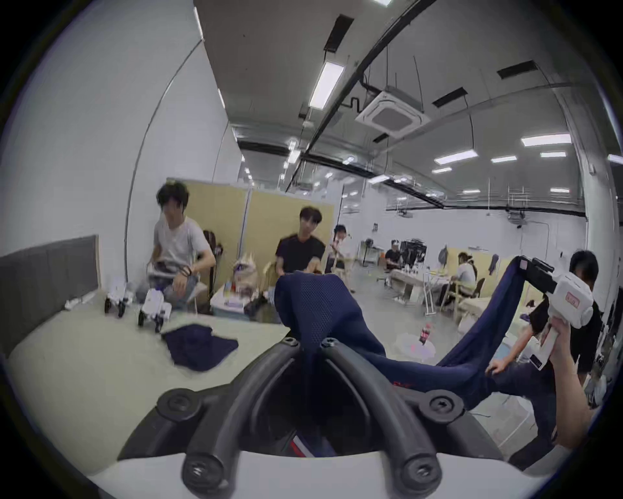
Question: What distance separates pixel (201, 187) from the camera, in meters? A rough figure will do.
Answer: Approximately 1.70 m

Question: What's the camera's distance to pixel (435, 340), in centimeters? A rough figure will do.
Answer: Approximately 190 cm

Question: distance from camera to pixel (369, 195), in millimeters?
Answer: Approximately 7829 mm

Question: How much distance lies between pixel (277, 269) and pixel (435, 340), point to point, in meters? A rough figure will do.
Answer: Approximately 2.23 m

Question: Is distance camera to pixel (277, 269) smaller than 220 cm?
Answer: Yes

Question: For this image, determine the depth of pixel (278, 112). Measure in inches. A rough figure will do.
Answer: Approximately 214 in

